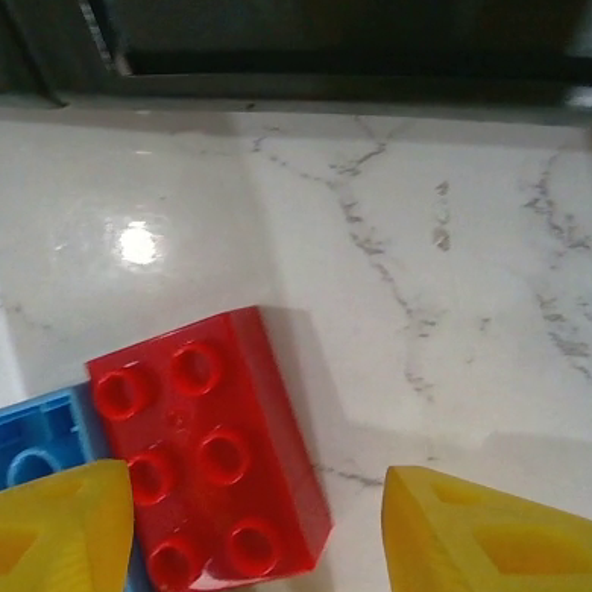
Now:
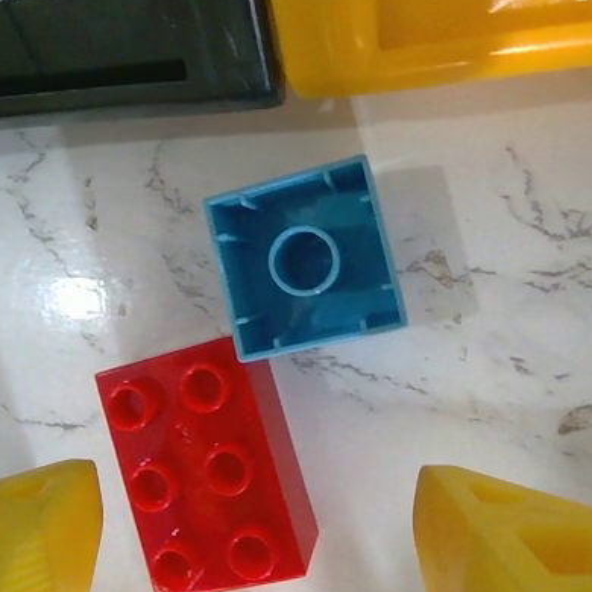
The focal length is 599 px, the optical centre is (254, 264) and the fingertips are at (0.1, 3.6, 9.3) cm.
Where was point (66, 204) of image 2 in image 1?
[407, 211]
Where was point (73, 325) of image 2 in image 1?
[396, 361]
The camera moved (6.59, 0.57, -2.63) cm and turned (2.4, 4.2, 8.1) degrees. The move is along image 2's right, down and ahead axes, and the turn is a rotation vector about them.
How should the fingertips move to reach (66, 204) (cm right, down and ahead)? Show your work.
Match in image 1: (407, 211)
Lens distortion: small
Corrected for the turn = (407, 211) rotated by (-2.4, -4.2, -8.1) degrees = (354, 219)
Parallax in x = 354 - 66 = 288 px
Pixels from centre = 354 - 254 = 100 px
Depth = (focal length * move right - pixels from centre * move ahead) / parallax = (599 * 6.59 - 100 * (-2.63)) / 288 = (3947.41 - (-263)) / 288 = 4210.41 / 288 = 14.6 cm
Right of the camera = (x - centre x) * depth / focal length = (66 - 254) * 14.6 / 599 = -4.6 cm
Down from the camera = (y - centre y) * depth / focal length = (204 - 264) * 14.6 / 599 = -1.5 cm
Offset = (right, down, depth) - fingertips = (-4.6, -1.5, 14.6) - (0.1, 3.6, 9.3) = (-4.7, -5.1, 5.3) cm
Is that point where the fingertips would close? no
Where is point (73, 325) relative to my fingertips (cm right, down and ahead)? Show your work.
Match in image 1: (396, 361)
Lens distortion: small
Corrected for the turn = (396, 361) rotated by (-2.4, -4.2, -8.1) degrees = (365, 367)
Parallax in x = 365 - 73 = 292 px
Pixels from centre = 365 - 254 = 111 px
Depth = (focal length * move right - pixels from centre * move ahead) / parallax = (599 * 6.59 - 111 * (-2.63)) / 292 = (3947.41 - (-291.93)) / 292 = 4239.34 / 292 = 14.5 cm
Right of the camera = (x - centre x) * depth / focal length = (73 - 254) * 14.5 / 599 = -4.4 cm
Down from the camera = (y - centre y) * depth / focal length = (325 - 264) * 14.5 / 599 = 1.5 cm
Offset = (right, down, depth) - fingertips = (-4.4, 1.5, 14.5) - (0.1, 3.6, 9.3) = (-4.5, -2.1, 5.2) cm
Is that point where the fingertips would close? no
